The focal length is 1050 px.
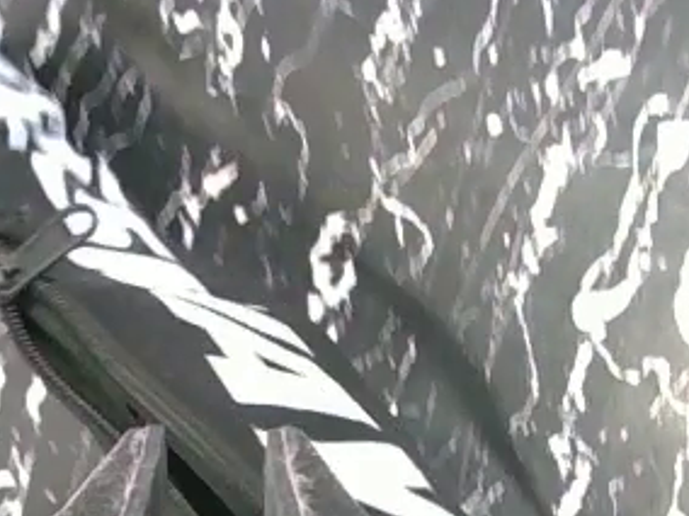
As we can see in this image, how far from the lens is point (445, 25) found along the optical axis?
0.474m

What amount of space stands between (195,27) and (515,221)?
202 millimetres

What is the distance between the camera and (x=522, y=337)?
42.5 cm

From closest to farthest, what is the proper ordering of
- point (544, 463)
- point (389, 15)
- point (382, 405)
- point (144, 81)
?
point (544, 463)
point (382, 405)
point (389, 15)
point (144, 81)

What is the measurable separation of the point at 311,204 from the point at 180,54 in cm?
11.8

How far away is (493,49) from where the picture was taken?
1.512ft

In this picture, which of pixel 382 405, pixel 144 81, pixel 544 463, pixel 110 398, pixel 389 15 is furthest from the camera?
pixel 144 81

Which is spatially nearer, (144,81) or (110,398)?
(110,398)

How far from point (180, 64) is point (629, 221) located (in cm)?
23.9

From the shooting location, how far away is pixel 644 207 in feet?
1.370

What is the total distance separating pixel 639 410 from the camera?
40.0cm

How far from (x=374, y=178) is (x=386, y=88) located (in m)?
0.042

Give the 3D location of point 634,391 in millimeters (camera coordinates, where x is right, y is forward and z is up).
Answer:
(107, 402, -50)

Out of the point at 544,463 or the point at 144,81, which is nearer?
the point at 544,463

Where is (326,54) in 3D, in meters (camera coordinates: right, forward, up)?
(-0.010, 0.497, 0.094)

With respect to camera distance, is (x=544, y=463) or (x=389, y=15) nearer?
(x=544, y=463)

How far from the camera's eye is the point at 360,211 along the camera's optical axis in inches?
18.47

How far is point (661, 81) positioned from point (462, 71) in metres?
0.082

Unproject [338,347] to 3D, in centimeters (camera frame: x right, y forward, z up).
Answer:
(-0.4, 45.8, -3.9)

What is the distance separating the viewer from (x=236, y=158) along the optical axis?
0.504m

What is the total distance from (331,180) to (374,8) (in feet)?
0.270

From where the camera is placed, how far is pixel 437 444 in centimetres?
42.9

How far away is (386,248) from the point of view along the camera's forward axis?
1.509 feet
